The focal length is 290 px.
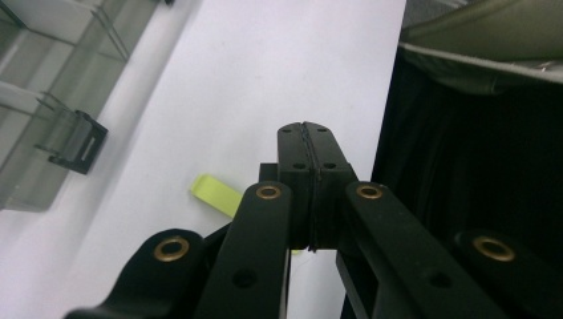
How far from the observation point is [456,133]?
0.251m

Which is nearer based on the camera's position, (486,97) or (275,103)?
(275,103)

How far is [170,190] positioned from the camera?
0.156 metres

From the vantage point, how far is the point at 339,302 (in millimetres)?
152

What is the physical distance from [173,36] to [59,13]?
58 mm

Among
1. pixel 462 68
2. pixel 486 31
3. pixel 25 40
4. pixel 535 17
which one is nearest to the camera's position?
pixel 25 40

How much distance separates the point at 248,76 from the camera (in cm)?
18.2

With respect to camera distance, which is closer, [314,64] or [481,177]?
[314,64]

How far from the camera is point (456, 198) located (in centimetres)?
22.2

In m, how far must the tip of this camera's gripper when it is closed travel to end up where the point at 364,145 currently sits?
0.081

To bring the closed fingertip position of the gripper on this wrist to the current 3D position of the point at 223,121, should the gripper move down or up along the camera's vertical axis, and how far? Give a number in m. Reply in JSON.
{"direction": "up", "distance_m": 0.029}

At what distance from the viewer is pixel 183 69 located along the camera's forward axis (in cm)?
17.7

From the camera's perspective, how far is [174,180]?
0.158 m

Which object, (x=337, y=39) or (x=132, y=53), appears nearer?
(x=132, y=53)

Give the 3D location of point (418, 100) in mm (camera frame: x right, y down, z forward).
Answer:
(135, -57, 278)

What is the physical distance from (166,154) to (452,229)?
0.207m

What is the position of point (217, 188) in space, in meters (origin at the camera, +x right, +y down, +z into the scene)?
(-0.033, 0.015, 0.151)

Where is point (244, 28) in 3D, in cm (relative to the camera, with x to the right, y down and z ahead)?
(-2.3, -8.7, 19.0)

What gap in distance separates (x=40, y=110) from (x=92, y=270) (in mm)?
79

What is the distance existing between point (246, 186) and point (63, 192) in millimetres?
95

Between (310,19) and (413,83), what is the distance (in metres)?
0.145

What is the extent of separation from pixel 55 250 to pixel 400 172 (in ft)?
0.798

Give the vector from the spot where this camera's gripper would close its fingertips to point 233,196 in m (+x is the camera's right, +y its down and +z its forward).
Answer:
(-0.035, 0.013, 0.038)

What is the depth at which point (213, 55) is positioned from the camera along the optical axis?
0.182m

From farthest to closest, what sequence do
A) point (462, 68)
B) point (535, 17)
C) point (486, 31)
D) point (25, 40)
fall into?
point (462, 68)
point (486, 31)
point (535, 17)
point (25, 40)

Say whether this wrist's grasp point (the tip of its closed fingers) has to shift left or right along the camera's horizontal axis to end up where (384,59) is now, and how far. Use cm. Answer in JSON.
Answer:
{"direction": "right", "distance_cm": 6.2}

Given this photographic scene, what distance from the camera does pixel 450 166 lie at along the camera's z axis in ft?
0.776
